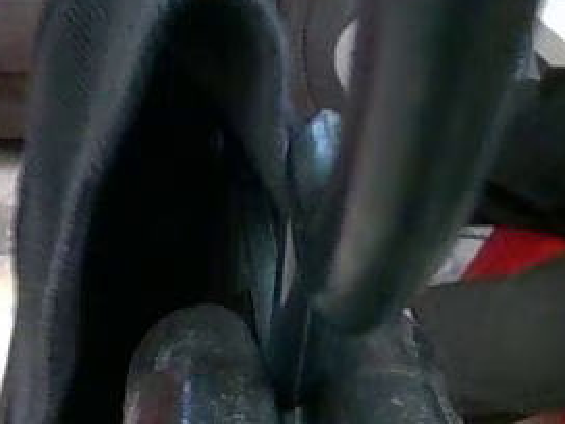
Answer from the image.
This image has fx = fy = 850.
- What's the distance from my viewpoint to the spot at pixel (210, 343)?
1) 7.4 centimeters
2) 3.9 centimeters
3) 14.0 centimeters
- 1
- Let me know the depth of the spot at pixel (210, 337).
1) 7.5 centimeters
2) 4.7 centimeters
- 1
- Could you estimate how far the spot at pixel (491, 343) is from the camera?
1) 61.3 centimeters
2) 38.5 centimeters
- 1
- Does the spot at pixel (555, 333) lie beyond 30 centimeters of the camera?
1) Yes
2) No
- 1
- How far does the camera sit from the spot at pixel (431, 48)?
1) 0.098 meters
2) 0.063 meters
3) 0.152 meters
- 2
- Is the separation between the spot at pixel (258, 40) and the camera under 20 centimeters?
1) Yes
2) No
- 1
